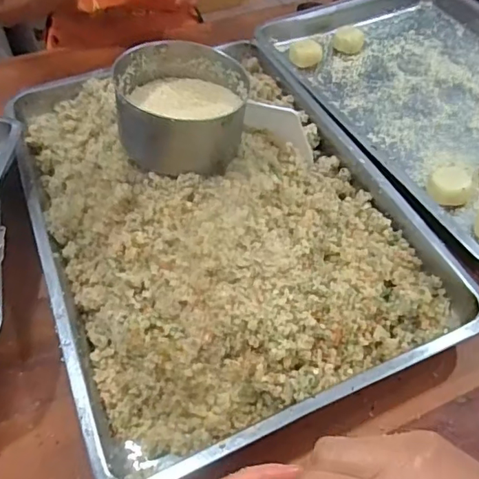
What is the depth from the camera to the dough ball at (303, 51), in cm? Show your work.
Edge pixels: (288, 53), (323, 53)
Physical span parallel to the image plane ~ 5.8 cm
Apparent span = 323 - 288 = 35 px
Focal length ~ 520 px
Depth = focal length * physical span / apparent span = 520 * 5.8 / 35 = 86.2 cm
